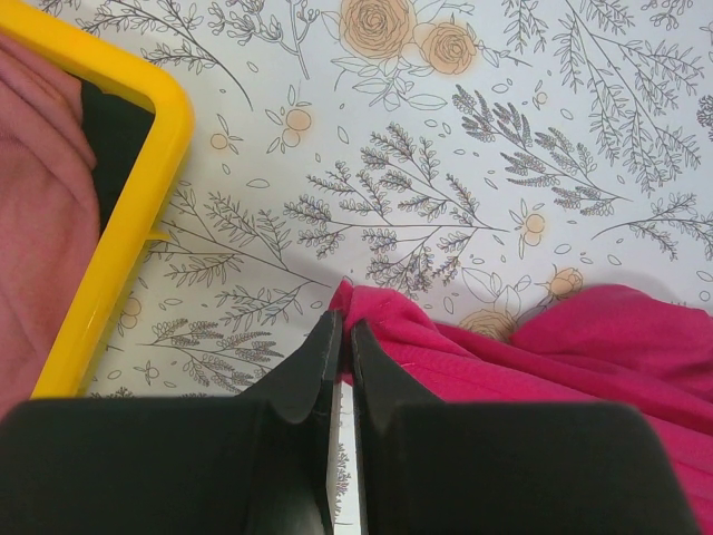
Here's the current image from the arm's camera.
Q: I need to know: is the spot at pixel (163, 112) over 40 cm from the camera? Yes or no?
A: No.
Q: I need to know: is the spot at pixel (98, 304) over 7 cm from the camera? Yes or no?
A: Yes.
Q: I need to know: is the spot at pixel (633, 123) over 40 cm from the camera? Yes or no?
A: No.
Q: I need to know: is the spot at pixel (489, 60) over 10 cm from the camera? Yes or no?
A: Yes.
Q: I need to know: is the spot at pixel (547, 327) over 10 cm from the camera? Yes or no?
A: Yes.
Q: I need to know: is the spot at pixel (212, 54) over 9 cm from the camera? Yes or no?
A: Yes.
